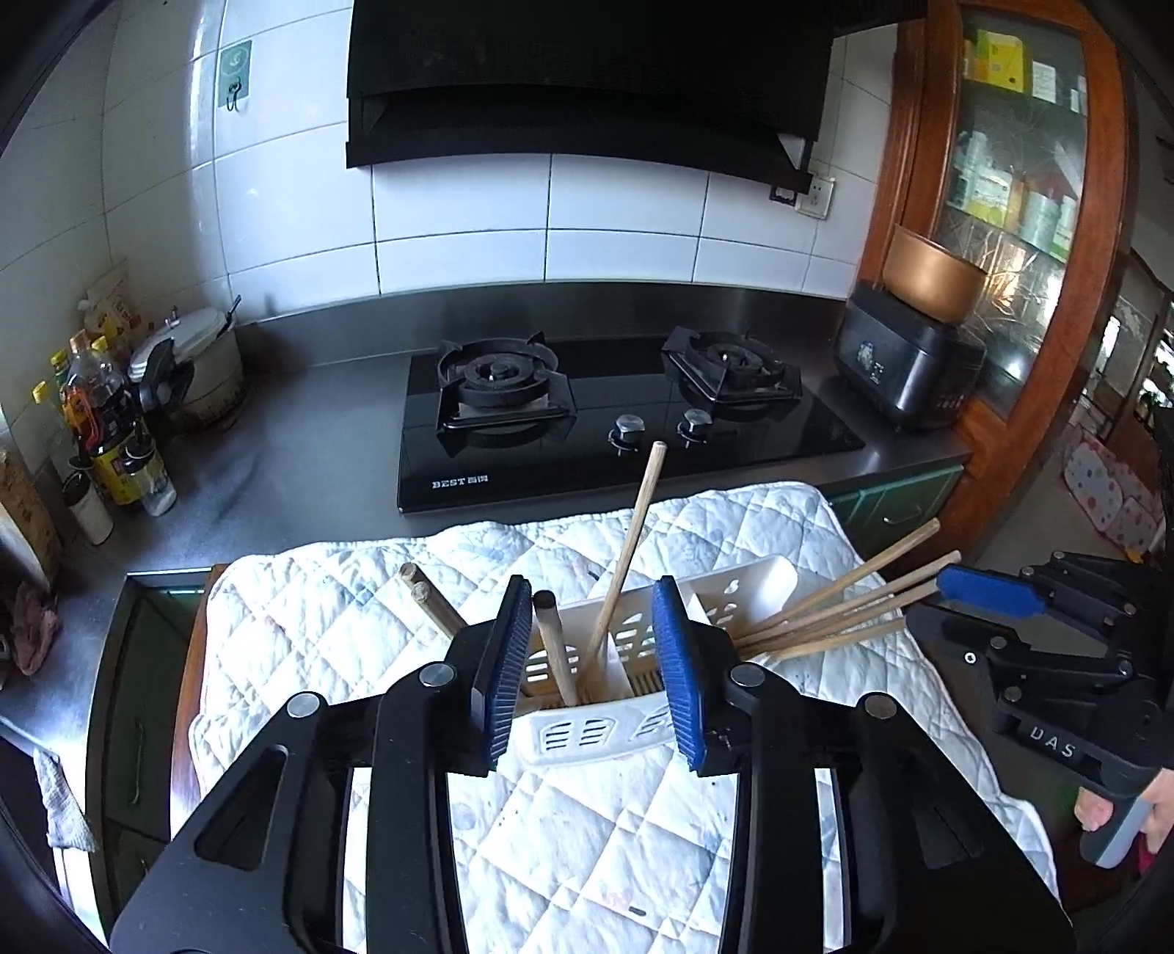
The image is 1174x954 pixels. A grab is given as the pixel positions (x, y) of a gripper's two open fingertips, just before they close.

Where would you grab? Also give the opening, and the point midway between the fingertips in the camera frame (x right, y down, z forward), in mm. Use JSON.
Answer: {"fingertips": [[420, 663], [452, 593]], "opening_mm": 32, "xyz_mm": [-57, 56, 153]}

